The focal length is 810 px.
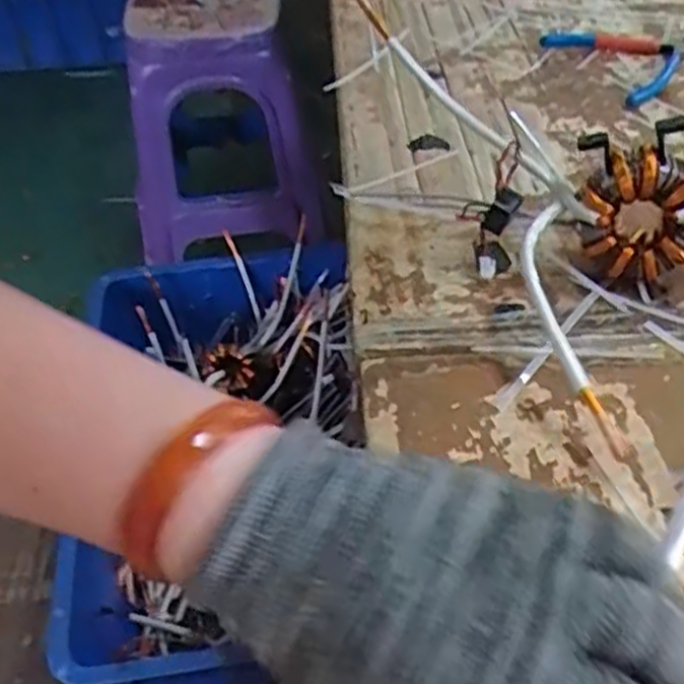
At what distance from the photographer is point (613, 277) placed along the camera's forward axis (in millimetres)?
515

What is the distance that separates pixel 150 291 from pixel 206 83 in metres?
0.488

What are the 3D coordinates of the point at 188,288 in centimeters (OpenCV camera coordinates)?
(-22.3, -7.7, 119.1)

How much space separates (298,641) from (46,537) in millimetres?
920

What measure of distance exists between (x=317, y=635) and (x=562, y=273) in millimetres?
379

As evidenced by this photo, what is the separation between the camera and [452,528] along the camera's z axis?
211 mm

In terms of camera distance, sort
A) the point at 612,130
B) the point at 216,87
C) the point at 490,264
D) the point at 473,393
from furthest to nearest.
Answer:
the point at 216,87 > the point at 612,130 > the point at 490,264 > the point at 473,393

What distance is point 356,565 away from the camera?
0.209 m

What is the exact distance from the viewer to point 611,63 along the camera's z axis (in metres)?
0.780

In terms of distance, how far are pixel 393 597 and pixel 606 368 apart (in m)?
0.311

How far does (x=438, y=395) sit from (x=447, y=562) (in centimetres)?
26.5

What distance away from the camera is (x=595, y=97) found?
2.387 ft

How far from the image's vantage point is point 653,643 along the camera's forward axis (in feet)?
0.614

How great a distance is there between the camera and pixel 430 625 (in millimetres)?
198

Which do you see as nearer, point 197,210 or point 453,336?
point 453,336

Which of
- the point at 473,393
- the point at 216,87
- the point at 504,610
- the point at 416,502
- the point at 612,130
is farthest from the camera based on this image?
the point at 216,87

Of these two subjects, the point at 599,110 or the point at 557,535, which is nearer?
the point at 557,535

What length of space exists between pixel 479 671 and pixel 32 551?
3.271 ft

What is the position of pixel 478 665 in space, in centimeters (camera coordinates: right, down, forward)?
(3.3, 7.8, 19.2)

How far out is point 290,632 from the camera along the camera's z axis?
21.5 centimetres

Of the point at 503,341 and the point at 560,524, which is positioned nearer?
the point at 560,524

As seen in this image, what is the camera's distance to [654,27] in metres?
0.832

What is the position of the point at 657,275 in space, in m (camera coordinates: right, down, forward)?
(0.200, -0.042, 0.514)
